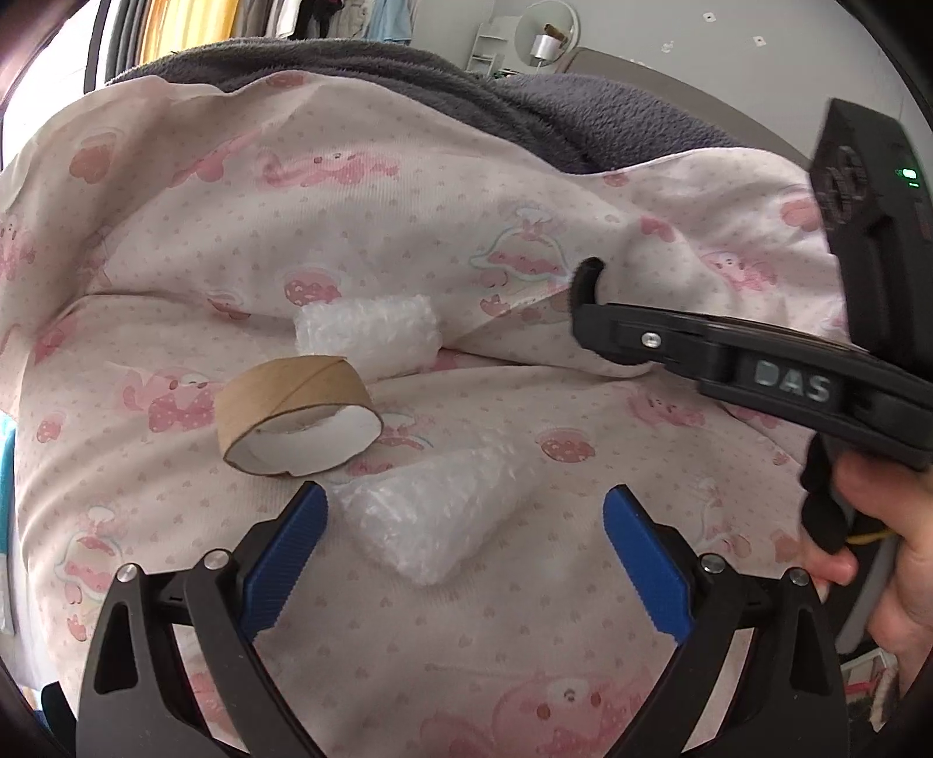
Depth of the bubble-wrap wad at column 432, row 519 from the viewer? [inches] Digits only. 3.8
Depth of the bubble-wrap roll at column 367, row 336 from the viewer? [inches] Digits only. 5.5
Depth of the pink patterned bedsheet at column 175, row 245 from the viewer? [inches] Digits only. 5.2
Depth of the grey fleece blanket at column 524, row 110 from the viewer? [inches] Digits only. 9.7
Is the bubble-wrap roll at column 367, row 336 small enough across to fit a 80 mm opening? Yes
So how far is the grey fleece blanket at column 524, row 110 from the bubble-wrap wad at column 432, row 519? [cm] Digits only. 32.5
